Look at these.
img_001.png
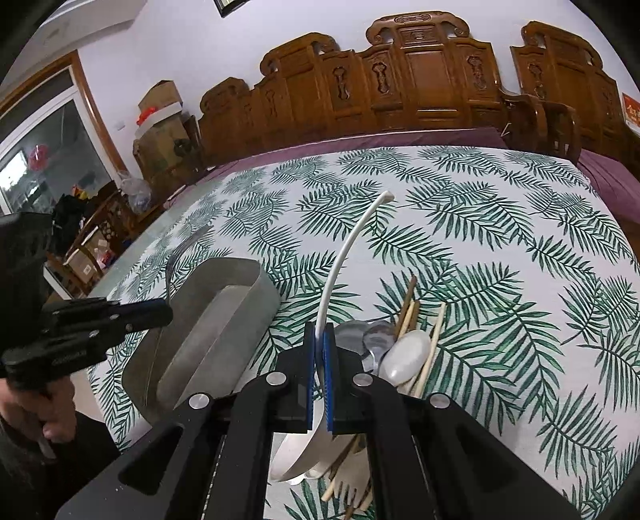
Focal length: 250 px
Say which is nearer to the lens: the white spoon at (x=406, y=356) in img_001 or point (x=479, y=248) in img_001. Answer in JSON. {"value": "white spoon at (x=406, y=356) in img_001"}
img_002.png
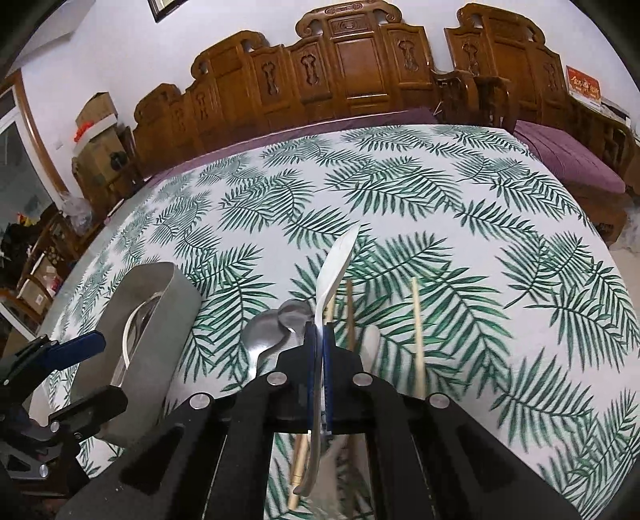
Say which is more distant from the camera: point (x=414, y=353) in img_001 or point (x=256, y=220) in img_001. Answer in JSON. {"value": "point (x=256, y=220) in img_001"}
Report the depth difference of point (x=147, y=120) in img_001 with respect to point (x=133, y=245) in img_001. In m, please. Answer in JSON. {"value_m": 0.612}
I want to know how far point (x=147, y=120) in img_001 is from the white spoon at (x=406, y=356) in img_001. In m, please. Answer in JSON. {"value_m": 2.254}
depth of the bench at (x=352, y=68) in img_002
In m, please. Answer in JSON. {"value_m": 0.872}
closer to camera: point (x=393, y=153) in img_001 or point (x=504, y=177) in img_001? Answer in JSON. {"value": "point (x=504, y=177) in img_001"}
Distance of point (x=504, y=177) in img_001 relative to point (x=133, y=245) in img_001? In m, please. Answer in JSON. {"value_m": 1.112}
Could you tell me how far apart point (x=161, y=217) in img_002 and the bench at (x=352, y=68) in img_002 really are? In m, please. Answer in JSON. {"value_m": 1.059}
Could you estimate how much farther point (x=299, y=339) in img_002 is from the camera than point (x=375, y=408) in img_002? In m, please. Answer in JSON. {"value_m": 0.133}
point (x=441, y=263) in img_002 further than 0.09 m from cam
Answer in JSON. {"value": true}
